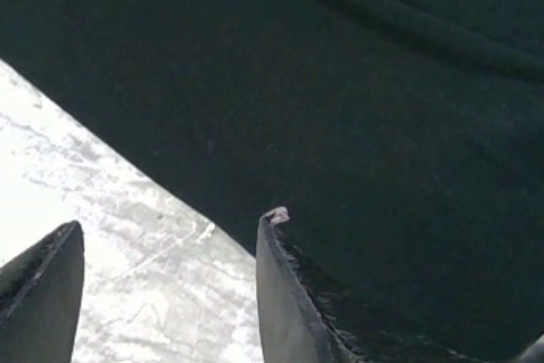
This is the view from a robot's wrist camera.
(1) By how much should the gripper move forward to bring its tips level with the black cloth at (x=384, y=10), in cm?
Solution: 12.7 cm.
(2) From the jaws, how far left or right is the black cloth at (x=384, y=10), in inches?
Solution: Right by 3.3 in.
